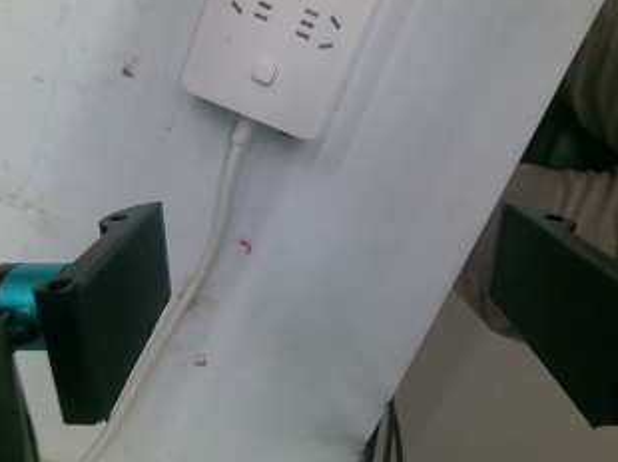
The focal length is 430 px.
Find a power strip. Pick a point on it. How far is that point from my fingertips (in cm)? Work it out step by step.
Where the fingertips would meet: pixel (328, 251), depth ≈ 11.4 cm
Power strip: pixel (280, 32), depth ≈ 24.4 cm
Forward = object depth − fingertip depth = 24.4 − 11.4 = 13.0 cm
Right of the fingertips ≈ -1.6 cm
Down from the fingertips ≈ -11.5 cm
Distance = √(forward² + right² + down²) = √(13.0² + (-1.6)² + (-11.5)²) = 17.4 cm
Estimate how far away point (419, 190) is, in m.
0.294
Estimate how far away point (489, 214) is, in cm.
29.9
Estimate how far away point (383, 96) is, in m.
0.280
